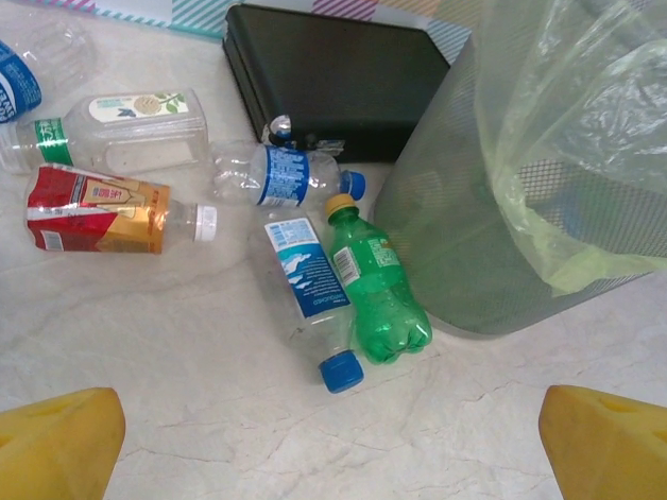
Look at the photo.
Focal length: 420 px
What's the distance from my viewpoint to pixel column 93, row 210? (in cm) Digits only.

29.3

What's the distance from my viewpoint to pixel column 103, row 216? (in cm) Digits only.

29.6

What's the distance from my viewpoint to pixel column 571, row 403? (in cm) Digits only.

8.3

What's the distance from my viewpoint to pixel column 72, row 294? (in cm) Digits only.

31.1

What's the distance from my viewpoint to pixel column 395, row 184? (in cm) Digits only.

40.1

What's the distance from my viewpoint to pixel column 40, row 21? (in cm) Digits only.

44.0

